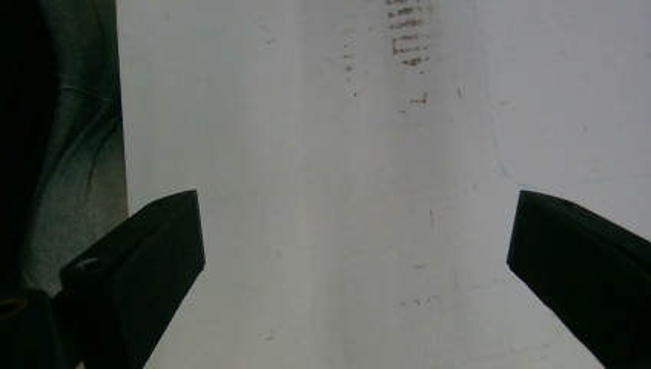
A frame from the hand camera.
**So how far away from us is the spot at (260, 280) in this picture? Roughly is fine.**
260 mm.

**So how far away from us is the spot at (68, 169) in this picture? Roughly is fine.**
352 mm.

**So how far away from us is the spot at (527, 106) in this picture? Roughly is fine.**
282 mm.

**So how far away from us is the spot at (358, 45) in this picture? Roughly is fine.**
278 mm.

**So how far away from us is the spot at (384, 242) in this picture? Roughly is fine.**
267 mm.

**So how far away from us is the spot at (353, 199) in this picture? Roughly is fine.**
268 mm.

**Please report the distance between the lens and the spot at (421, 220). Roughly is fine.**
270 mm.

